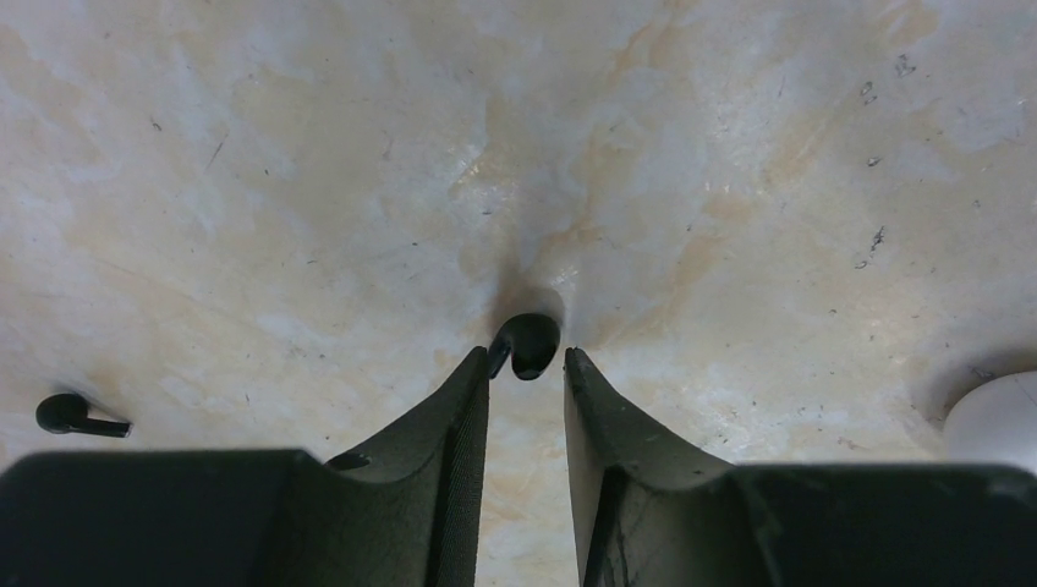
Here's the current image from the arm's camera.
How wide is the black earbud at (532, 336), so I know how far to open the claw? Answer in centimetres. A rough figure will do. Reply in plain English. The estimated width of the black earbud at (532, 336) is 2 cm.
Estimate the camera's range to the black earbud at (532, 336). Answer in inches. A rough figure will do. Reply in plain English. Seen from the camera, the black earbud at (532, 336) lies at a depth of 6 in.
